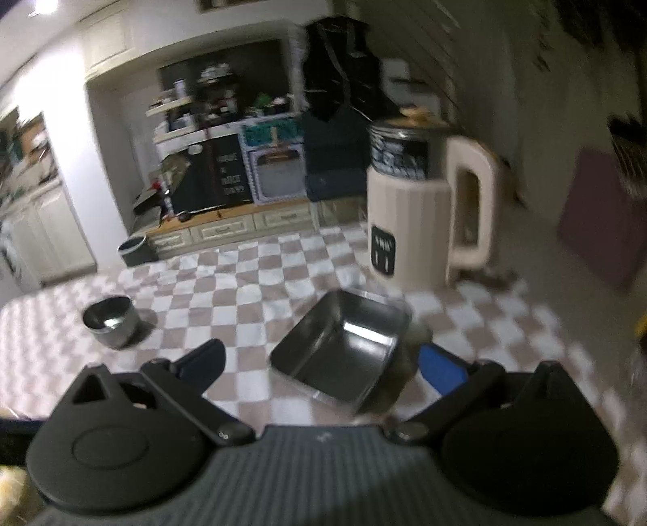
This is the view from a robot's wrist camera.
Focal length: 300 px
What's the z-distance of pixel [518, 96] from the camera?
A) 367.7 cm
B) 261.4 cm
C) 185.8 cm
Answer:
C
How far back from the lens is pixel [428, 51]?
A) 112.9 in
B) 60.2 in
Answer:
B
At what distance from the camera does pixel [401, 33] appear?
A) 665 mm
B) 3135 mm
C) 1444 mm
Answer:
C
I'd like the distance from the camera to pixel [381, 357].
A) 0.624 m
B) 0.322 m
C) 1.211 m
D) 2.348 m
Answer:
B
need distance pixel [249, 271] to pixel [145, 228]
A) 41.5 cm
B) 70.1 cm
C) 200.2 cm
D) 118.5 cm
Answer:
C
